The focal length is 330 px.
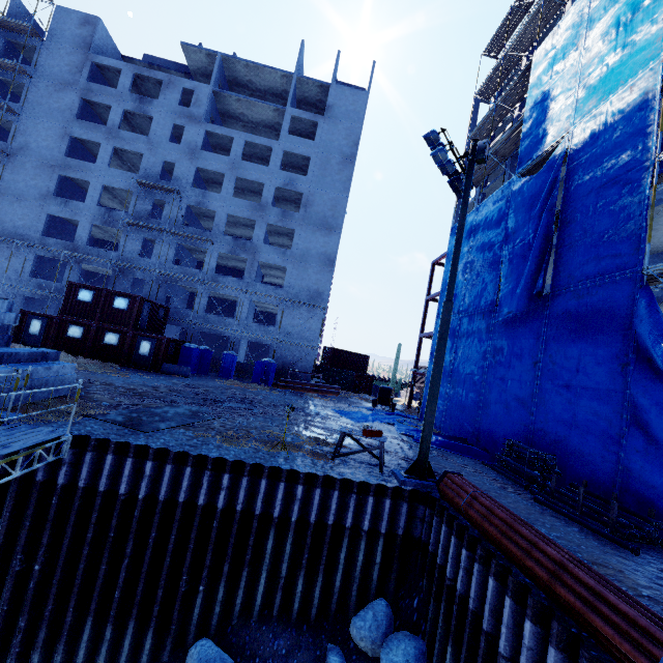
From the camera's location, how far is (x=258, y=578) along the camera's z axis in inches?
346

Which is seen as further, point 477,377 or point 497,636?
point 477,377

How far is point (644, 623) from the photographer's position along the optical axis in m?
4.04

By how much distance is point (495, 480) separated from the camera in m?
12.3

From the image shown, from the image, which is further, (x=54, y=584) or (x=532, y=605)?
(x=54, y=584)

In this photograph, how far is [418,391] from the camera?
44.2 metres

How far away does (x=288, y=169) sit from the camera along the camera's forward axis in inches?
1521

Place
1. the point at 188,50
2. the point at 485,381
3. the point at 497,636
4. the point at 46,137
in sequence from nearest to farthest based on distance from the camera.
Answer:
the point at 497,636 → the point at 485,381 → the point at 46,137 → the point at 188,50

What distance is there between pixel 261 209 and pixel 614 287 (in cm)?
2981

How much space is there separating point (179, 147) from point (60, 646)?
122 ft

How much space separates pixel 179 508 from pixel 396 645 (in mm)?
6219

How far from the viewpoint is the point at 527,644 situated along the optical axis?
5.23m

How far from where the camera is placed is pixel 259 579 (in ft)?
28.8

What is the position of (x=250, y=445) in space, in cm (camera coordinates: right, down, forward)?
(-260, 366, 1059)

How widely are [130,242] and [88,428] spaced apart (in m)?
28.3

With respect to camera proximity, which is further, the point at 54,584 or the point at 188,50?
the point at 188,50

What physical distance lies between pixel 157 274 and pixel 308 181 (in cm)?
1763

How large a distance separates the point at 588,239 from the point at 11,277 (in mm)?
43312

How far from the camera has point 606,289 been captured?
39.5 feet

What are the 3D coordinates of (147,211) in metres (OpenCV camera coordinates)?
(-17.92, -11.66, 32.31)

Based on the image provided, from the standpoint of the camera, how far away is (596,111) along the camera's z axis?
563 inches

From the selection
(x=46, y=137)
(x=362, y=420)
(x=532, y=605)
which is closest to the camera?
(x=532, y=605)

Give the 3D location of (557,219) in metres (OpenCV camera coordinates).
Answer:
(11.00, -5.46, 16.11)
